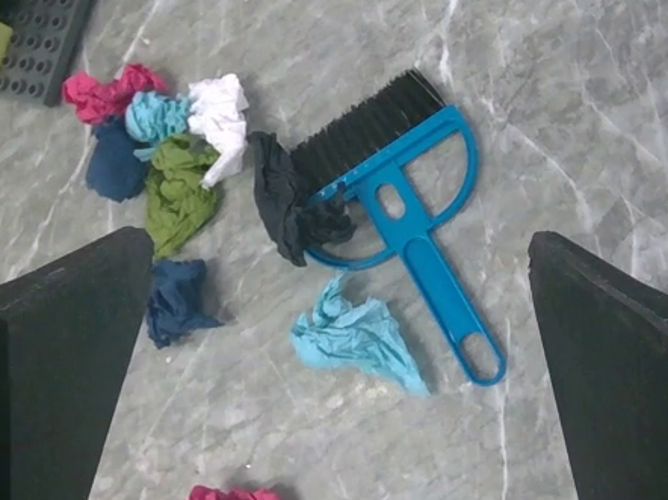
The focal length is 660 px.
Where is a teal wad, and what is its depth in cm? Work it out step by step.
Location: (360, 337)
Opposite edges: (313, 311), (428, 391)
Apparent size = √((428 − 313)² + (391 − 311)²) = 140 px
Real size ≈ 6.5 cm
Depth = focal length × real size ÷ apparent size = 660 × 6.5 ÷ 140 = 30.6 cm
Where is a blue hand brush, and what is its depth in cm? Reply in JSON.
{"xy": [398, 201], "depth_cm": 33.7}
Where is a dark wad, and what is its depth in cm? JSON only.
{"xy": [286, 197], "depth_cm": 33.9}
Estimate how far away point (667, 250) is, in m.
0.29
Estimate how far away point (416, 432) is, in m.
0.30
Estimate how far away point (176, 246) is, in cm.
37.2
